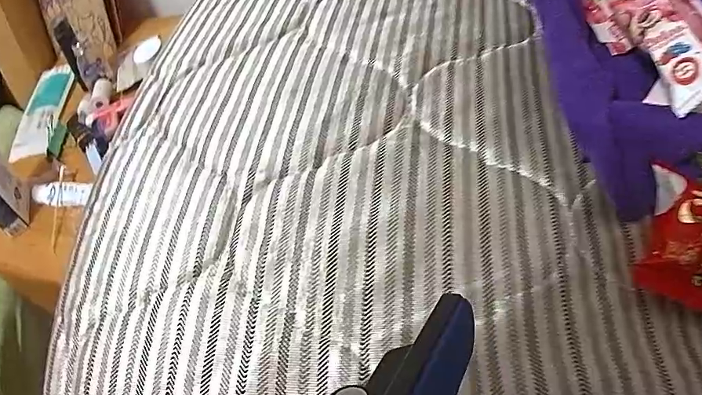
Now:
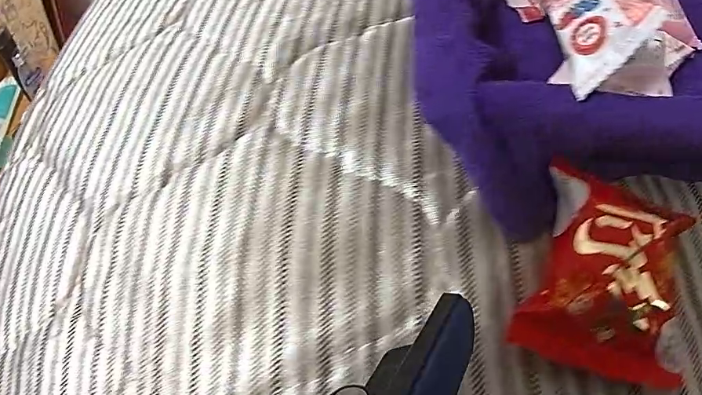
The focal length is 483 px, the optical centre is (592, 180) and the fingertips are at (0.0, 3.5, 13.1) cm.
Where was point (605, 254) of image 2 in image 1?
[701, 224]
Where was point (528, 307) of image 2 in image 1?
[647, 261]
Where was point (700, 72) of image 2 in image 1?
out of view
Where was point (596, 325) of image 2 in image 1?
[695, 274]
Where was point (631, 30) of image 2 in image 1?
out of view
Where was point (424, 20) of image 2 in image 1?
[555, 50]
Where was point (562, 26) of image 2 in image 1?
[663, 62]
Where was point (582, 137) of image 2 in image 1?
[680, 144]
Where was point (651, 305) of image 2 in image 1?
out of view
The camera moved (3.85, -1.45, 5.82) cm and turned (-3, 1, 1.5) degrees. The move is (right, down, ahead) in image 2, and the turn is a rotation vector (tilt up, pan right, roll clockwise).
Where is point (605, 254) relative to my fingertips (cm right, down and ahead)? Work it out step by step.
Same point in image 1: (701, 224)
Lens distortion: small
Without the rotation = (701, 224) rotated by (3, -1, -1.5) degrees = (693, 196)
Parallax in x = 693 - 605 = 88 px
Pixels from centre = 693 - 592 = 101 px
Depth = (focal length · move right - pixels from centre · move ahead) / parallax = (483 · 3.85 - 101 · 5.82) / 88 = (1859.55 - 587.82) / 88 = 1271.73 / 88 = 14.5 cm
Right of the camera = (x - centre x) · depth / focal length = (605 - 592) · 14.5 / 483 = 0.4 cm
Down from the camera = (y - centre y) · depth / focal length = (254 - 180) · 14.5 / 483 = 2.2 cm
Offset = (right, down, depth) - fingertips = (0.4, 2.2, 14.5) - (0.0, 3.5, 13.1) = (0.4, -1.3, 1.4) cm
Would the fingertips close on that exact spot? no
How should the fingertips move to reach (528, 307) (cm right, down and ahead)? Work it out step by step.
Same point in image 1: (647, 261)
Lens distortion: small
Without the rotation = (647, 261) rotated by (3, -1, -1.5) degrees = (640, 234)
Parallax in x = 640 - 528 = 112 px
Pixels from centre = 640 - 592 = 48 px
Depth = (focal length · move right - pixels from centre · move ahead) / parallax = (483 · 3.85 - 48 · 5.82) / 112 = (1859.55 - 279.36) / 112 = 1580.19 / 112 = 14.1 cm
Right of the camera = (x - centre x) · depth / focal length = (528 - 592) · 14.1 / 483 = -1.9 cm
Down from the camera = (y - centre y) · depth / focal length = (307 - 180) · 14.1 / 483 = 3.7 cm
Offset = (right, down, depth) - fingertips = (-1.9, 3.7, 14.1) - (0.0, 3.5, 13.1) = (-1.9, 0.2, 1.0) cm
Would the fingertips close on that exact spot? maybe
